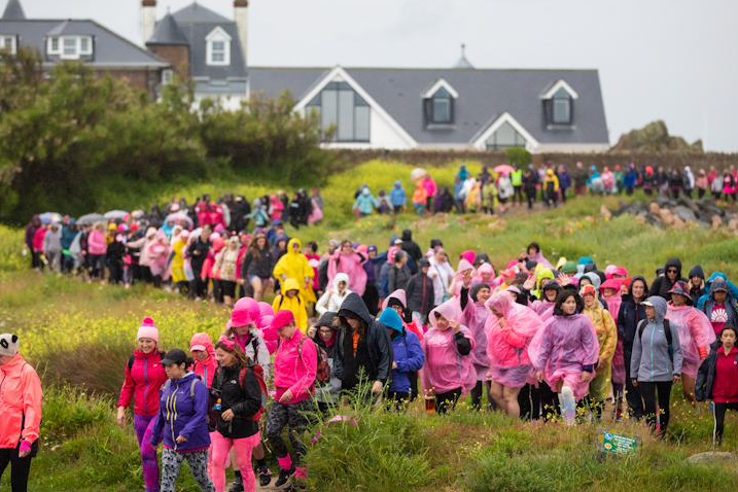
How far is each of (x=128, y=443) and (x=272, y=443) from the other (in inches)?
125

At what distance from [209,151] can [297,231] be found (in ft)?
76.7

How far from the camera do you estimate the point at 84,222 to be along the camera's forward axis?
5253 centimetres

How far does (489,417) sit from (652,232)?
29.9 meters

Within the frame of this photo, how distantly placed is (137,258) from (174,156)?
31.7m

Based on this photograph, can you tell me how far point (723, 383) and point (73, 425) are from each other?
26.6 feet

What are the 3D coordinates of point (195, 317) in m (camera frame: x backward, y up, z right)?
(-30.91, -1.23, -3.00)

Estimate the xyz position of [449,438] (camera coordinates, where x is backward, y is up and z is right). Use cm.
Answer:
(-1920, -206, 86)

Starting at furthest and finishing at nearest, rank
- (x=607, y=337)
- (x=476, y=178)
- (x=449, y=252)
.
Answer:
(x=476, y=178) → (x=449, y=252) → (x=607, y=337)

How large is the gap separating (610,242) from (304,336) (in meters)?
30.4

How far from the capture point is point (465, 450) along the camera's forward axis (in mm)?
18527

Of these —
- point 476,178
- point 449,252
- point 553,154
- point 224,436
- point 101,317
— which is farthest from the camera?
point 553,154

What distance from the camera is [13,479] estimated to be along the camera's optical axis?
49.0 ft

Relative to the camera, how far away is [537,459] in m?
17.6

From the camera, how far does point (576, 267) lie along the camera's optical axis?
29.1m

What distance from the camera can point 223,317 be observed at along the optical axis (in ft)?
108

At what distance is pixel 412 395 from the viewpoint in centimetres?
2137

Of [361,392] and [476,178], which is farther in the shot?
[476,178]

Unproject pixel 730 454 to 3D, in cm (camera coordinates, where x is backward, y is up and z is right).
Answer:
(-1879, -218, 378)

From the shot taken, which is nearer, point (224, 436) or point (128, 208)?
point (224, 436)

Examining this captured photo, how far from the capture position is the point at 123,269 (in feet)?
147

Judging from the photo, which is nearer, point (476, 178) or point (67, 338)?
point (67, 338)

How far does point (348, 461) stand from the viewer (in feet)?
58.8
